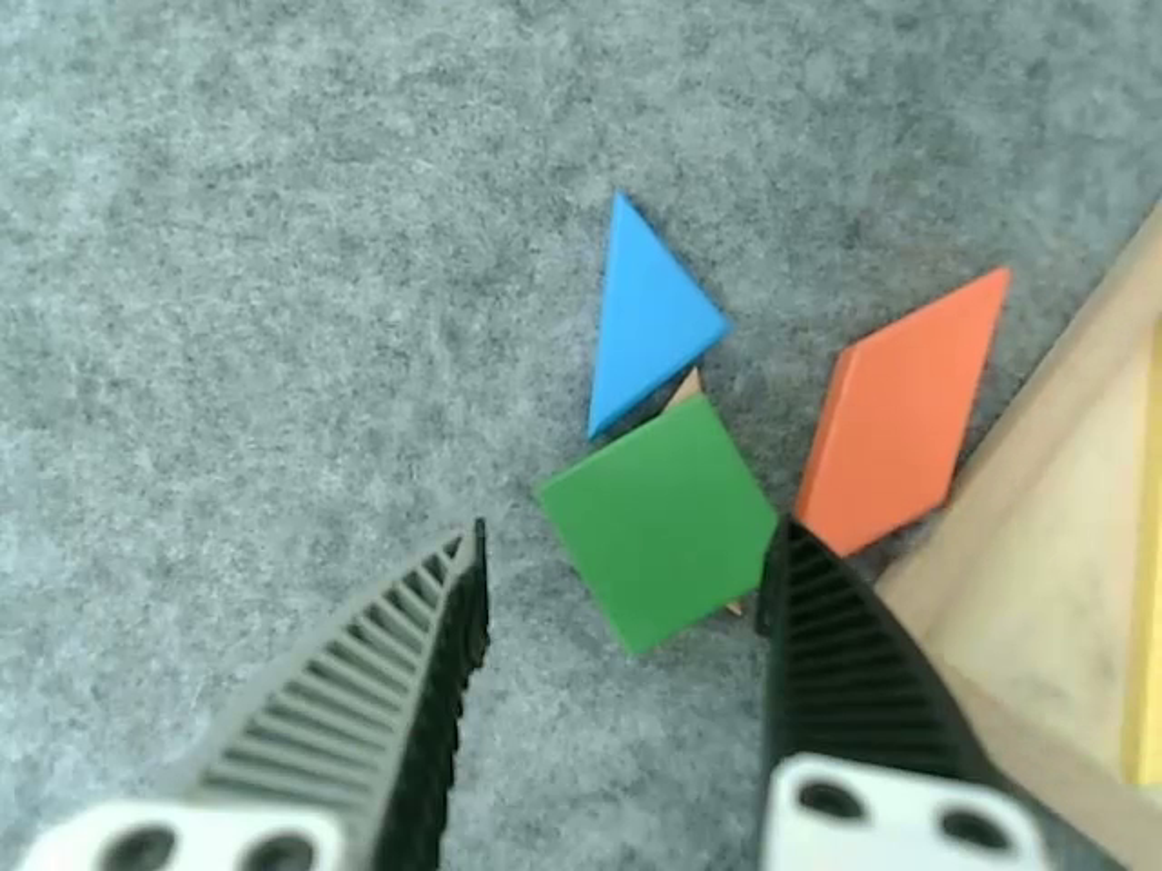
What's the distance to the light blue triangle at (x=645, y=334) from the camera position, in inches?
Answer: 5.5
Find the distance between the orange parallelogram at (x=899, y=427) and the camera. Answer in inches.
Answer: 5.6
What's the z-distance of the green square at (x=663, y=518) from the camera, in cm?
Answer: 13.4
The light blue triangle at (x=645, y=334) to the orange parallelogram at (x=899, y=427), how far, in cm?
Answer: 4.7
